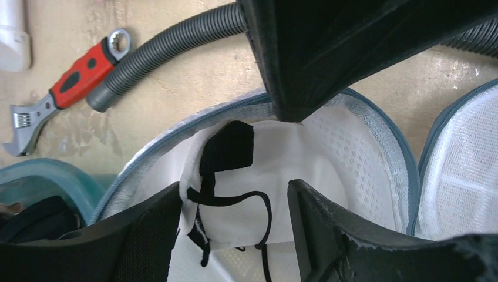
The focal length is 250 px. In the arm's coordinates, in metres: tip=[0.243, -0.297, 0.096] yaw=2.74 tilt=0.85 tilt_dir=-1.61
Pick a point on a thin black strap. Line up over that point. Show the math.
Thin black strap: at (196, 197)
Spot straight below the gripper: (261, 175)
Error right in the image ≈ -0.010 m
Error up in the image ≈ -0.001 m
Image right, in the arm's axes = (cos(yaw), sin(yaw)) = (cos(2.74), sin(2.74)) = (-0.920, 0.391)
Image up, in the arm's axes = (-sin(yaw), cos(yaw)) = (-0.391, -0.920)
Move = error right × image right + error up × image up = -0.010 × (-0.920, 0.391) + (-0.001) × (-0.391, -0.920) = (0.010, -0.003) m
New position = tip + move = (0.243, -0.297) + (0.010, -0.003) = (0.253, -0.300) m
Distance to move = √(0.010² + (-0.003)²) = 0.010 m
Lined up already (within 0.02 m)? 0.010 < 0.02, so yes
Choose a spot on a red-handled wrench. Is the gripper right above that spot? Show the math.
Red-handled wrench: at (92, 67)
Spot straight below the gripper: (261, 175)
Error right in the image ≈ -0.202 m
Error up in the image ≈ 0.100 m
Image right, in the arm's axes = (cos(yaw), sin(yaw)) = (cos(2.74), sin(2.74)) = (-0.920, 0.391)
Image up, in the arm's axes = (-sin(yaw), cos(yaw)) = (-0.391, -0.920)
Move = error right × image right + error up × image up = -0.202 × (-0.920, 0.391) + 0.100 × (-0.391, -0.920) = (0.147, -0.171) m
New position = tip + move = (0.243, -0.297) + (0.147, -0.171) = (0.390, -0.468) m
Distance to move = √(0.147² + (-0.171)²) = 0.225 m
Lined up (within 0.02 m)? 0.225 ≥ 0.02, so no
